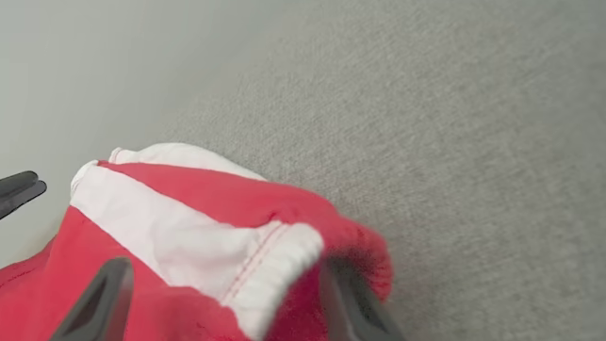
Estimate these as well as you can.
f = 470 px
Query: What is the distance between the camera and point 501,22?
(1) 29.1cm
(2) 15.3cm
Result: (2)
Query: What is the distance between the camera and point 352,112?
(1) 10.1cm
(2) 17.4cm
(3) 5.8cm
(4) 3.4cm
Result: (2)
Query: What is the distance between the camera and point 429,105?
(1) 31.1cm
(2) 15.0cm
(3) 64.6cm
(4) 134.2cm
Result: (2)
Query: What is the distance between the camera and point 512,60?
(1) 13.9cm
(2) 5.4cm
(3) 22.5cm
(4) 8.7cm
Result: (1)
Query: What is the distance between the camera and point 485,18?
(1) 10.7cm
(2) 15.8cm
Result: (2)
